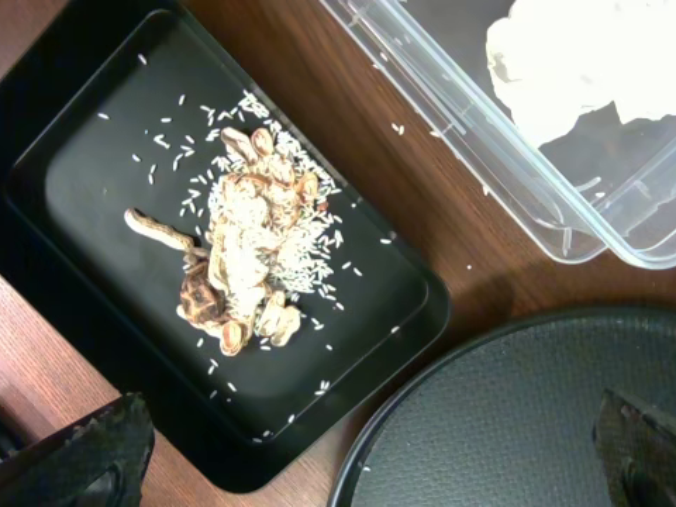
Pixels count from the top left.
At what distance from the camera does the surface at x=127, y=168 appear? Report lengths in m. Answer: The camera is separated from the surface at x=127, y=168 by 0.304m.
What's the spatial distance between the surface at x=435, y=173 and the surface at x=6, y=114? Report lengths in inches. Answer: The segment joining the surface at x=435, y=173 and the surface at x=6, y=114 has a length of 10.1in.
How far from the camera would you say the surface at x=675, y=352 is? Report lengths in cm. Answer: The estimated depth of the surface at x=675, y=352 from the camera is 27.2cm.
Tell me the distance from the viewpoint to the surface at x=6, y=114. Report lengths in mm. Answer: The depth of the surface at x=6, y=114 is 282mm.
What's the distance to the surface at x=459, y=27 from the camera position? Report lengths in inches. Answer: The estimated depth of the surface at x=459, y=27 from the camera is 10.5in.
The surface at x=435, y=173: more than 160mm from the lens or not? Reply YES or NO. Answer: YES
